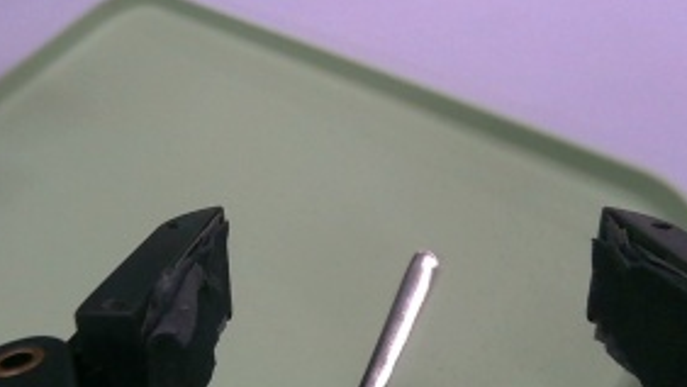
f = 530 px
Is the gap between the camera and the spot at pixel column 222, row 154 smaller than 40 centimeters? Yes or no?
yes
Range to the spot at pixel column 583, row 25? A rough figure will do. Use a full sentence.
From the look of it, the spot at pixel column 583, row 25 is 26 centimeters from the camera.
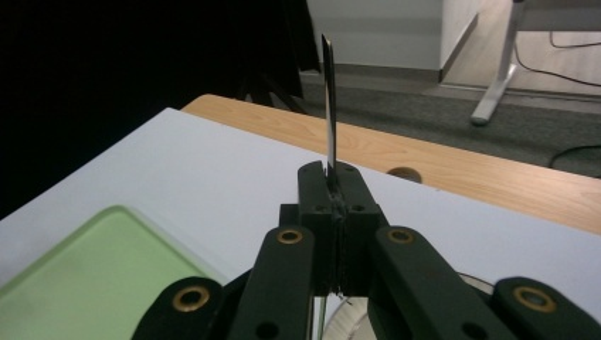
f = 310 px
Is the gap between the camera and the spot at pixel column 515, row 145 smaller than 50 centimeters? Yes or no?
no
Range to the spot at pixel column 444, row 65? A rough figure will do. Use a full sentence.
From the look of it, the spot at pixel column 444, row 65 is 167 centimeters from the camera.
